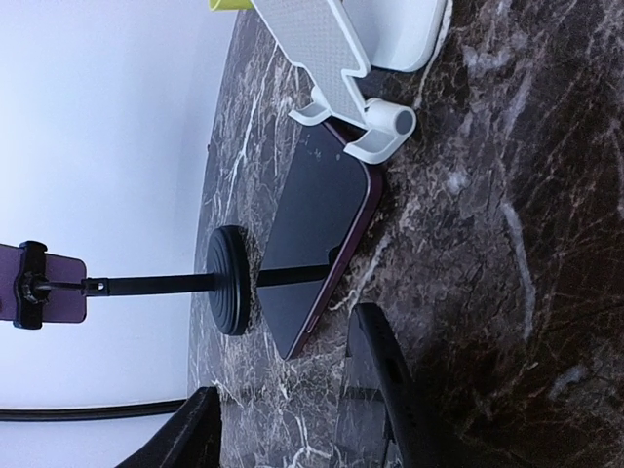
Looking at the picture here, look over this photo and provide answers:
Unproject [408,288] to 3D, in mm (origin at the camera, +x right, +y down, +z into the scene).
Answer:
(41, 21, 125)

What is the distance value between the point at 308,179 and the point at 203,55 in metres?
0.32

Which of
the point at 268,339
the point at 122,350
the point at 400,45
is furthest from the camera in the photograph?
the point at 122,350

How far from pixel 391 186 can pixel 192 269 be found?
1.713ft

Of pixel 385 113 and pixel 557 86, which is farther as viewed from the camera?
pixel 385 113

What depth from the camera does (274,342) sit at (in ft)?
0.80

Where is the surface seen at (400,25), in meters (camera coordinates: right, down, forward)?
(0.037, -0.080, 0.107)

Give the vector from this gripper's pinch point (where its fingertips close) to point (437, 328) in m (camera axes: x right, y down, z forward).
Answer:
(0.048, -0.018, 0.018)

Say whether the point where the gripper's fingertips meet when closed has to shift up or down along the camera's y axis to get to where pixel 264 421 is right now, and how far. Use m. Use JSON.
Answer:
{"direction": "down", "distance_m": 0.118}

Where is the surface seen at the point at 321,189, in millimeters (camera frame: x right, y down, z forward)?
(9, -22, 161)

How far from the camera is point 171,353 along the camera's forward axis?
715mm

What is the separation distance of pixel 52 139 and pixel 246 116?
0.30m

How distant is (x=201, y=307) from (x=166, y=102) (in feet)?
1.01

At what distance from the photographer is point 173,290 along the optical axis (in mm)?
304

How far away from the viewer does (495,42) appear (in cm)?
8.2

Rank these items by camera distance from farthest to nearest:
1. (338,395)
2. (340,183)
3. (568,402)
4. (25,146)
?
(25,146)
(338,395)
(340,183)
(568,402)

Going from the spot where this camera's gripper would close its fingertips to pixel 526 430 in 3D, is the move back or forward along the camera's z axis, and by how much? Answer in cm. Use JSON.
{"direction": "back", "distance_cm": 1.9}

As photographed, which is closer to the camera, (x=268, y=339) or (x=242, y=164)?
(x=268, y=339)

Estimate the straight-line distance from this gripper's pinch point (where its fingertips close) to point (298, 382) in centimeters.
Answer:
12.5

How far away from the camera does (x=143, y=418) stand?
811mm

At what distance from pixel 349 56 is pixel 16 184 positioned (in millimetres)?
512

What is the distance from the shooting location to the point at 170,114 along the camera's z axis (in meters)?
0.41

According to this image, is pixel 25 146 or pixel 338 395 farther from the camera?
pixel 25 146

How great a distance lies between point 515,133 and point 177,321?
27.42 inches

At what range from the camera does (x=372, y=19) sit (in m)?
0.12

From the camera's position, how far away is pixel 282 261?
0.21 m

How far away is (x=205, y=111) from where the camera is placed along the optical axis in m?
0.43
